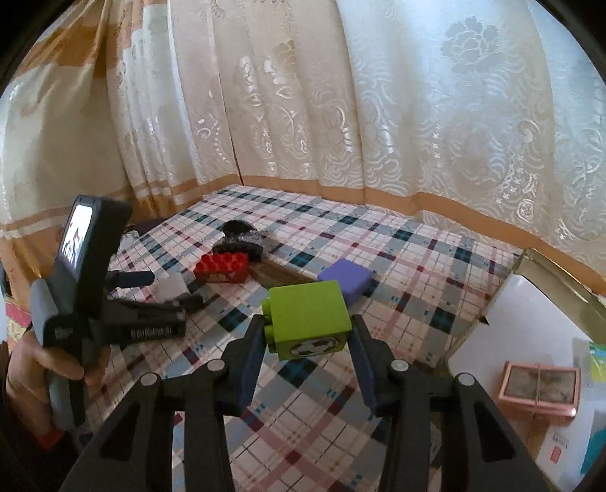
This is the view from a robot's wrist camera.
A gripper closing on the green block located at (308, 321) needs an opening of about 0.042 m.
Of the cloth located at (398, 273) and the green block located at (308, 321), nearest the camera position is the green block.
Between the green block located at (308, 321) and the cloth located at (398, 273), the distance is 0.158 m.
